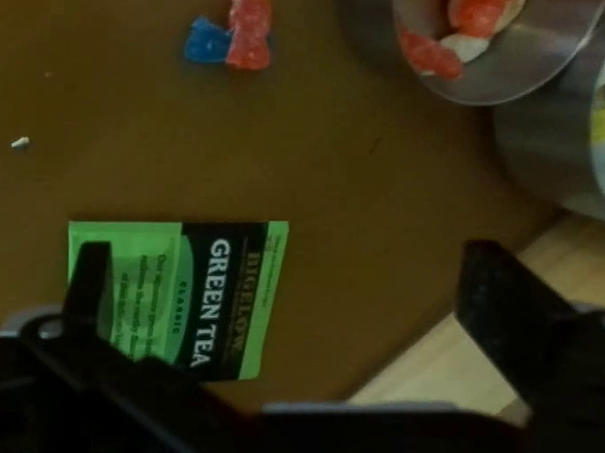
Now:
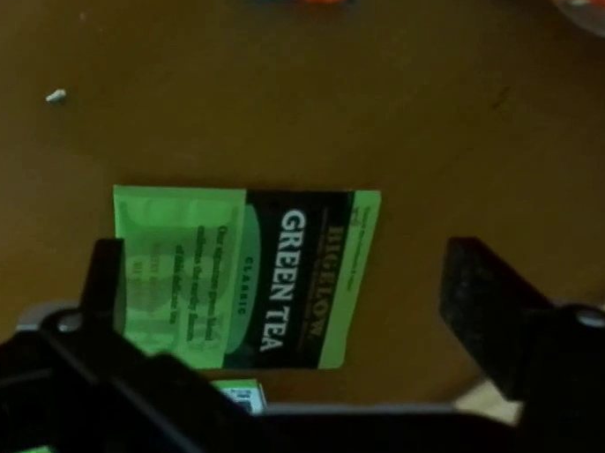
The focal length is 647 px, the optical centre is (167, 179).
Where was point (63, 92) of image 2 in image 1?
[26, 139]
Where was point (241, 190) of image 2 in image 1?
[177, 223]
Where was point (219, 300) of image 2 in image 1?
[157, 322]
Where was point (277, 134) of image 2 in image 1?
[207, 175]
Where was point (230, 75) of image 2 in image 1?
[170, 126]
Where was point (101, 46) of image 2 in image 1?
[63, 100]
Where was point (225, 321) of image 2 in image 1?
[162, 340]
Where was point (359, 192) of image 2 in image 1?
[272, 223]
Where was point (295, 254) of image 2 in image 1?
[222, 277]
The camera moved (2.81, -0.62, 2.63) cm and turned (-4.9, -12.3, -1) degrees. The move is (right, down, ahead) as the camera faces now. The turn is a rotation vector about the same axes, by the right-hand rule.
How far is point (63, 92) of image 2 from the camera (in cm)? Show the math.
Match in image 1: (26, 139)
Lens distortion: small
Without the rotation = (26, 139) rotated by (4.9, 12.3, 1) degrees = (168, 83)
Parallax in x = 168 - 63 = 105 px
Pixels from centre = 168 - 167 = 1 px
Depth = (focal length * move right - pixels from centre * move ahead) / parallax = (647 * 2.81 - 1 * 2.63) / 105 = (1818.07 - 2.63) / 105 = 1815.44 / 105 = 17.3 cm
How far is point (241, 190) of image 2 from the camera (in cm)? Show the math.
Match in image 1: (177, 223)
Lens distortion: small
Without the rotation = (177, 223) rotated by (4.9, 12.3, 1) degrees = (318, 169)
Parallax in x = 318 - 241 = 77 px
Pixels from centre = 318 - 167 = 151 px
Depth = (focal length * move right - pixels from centre * move ahead) / parallax = (647 * 2.81 - 151 * 2.63) / 77 = (1818.07 - 397.13) / 77 = 1420.94 / 77 = 18.5 cm
